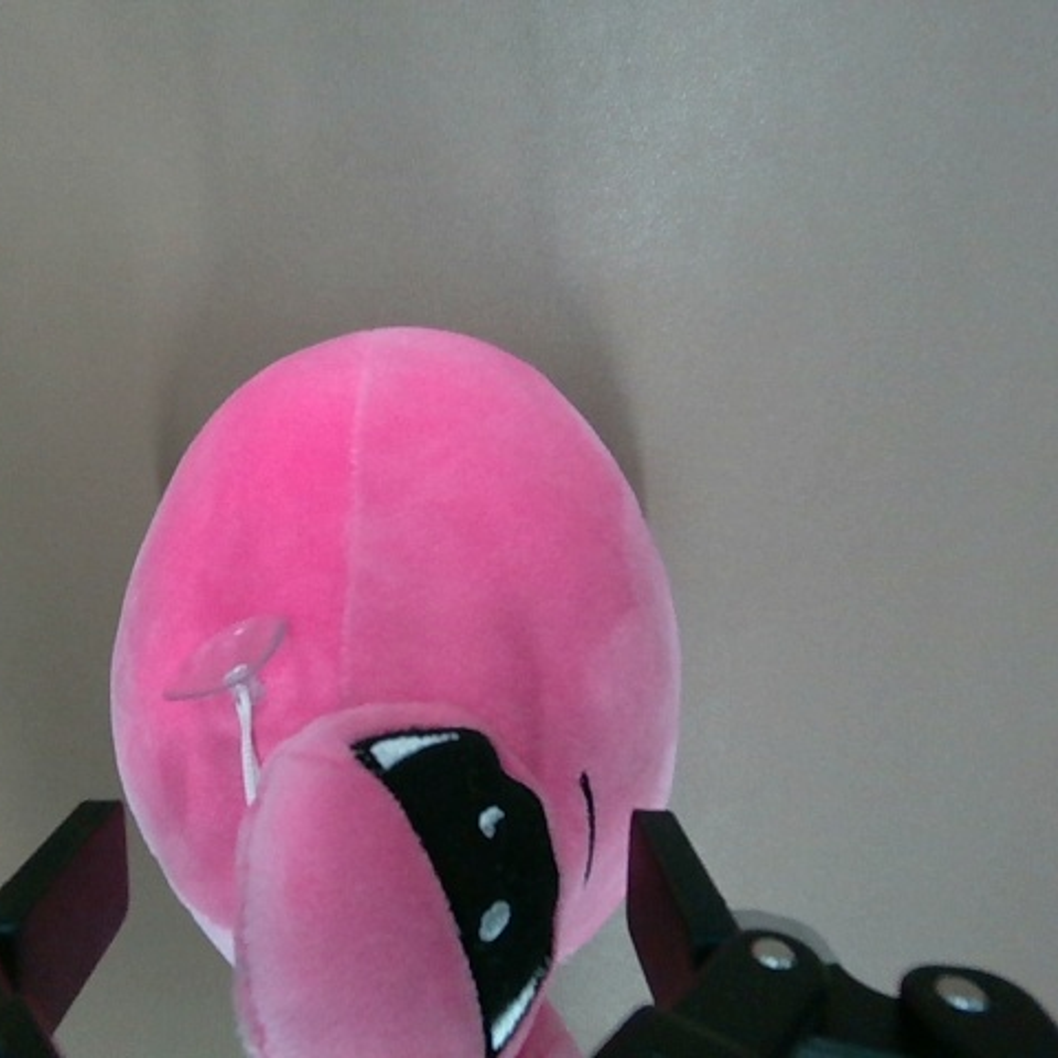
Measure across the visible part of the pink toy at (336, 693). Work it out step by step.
True size ≈ 12.6 cm
Opposite edges: (113, 693), (677, 693)
Apparent size = 677 - 113 = 564 px
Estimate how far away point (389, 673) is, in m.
0.154
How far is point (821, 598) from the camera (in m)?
0.267
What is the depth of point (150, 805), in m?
0.181
